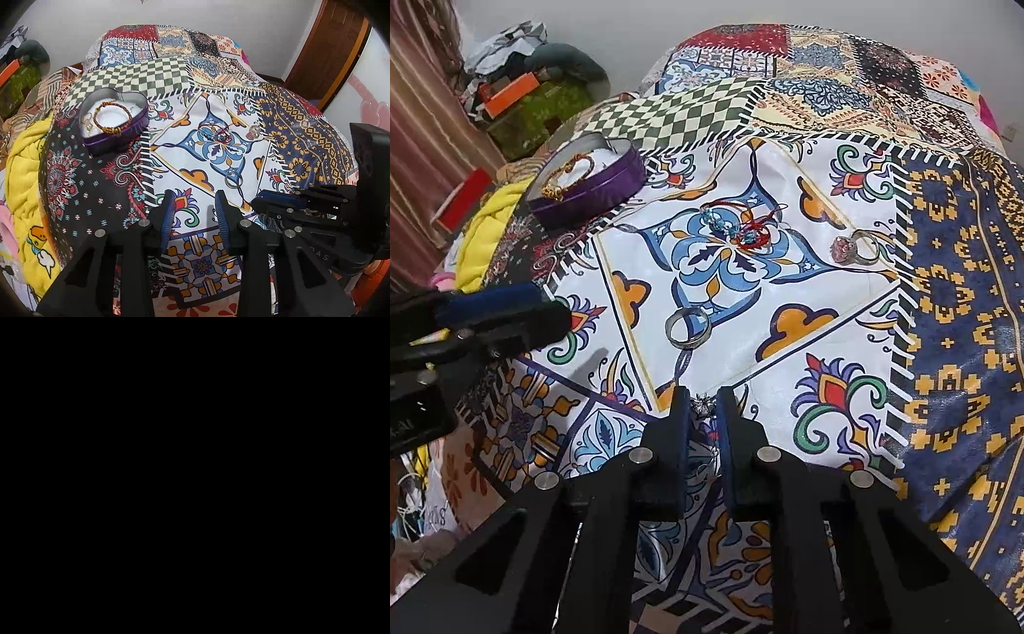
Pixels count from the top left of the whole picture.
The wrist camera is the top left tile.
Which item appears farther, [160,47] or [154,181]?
[160,47]

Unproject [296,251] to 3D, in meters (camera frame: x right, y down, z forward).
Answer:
(0.048, 0.045, 0.048)

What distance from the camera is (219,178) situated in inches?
6.79

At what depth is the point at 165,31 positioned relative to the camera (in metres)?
0.508

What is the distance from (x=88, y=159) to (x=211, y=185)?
0.507ft

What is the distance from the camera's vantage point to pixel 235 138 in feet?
0.734

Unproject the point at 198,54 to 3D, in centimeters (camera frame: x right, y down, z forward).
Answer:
(0.9, -41.3, 50.5)

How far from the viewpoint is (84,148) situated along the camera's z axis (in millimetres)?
161

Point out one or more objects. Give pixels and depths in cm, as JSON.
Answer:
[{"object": "purple heart-shaped tin", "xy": [114, 121], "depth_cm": 16.2}]

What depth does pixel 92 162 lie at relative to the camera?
0.485 feet

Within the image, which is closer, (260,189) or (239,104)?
(260,189)

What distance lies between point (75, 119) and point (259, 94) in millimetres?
343

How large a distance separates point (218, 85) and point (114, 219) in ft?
0.880

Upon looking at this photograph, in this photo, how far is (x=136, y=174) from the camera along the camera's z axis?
14.9cm

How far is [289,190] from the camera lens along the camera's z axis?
0.185 meters

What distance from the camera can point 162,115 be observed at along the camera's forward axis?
22.0 centimetres

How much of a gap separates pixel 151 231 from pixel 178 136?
0.138 metres

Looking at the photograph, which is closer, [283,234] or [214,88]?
[283,234]
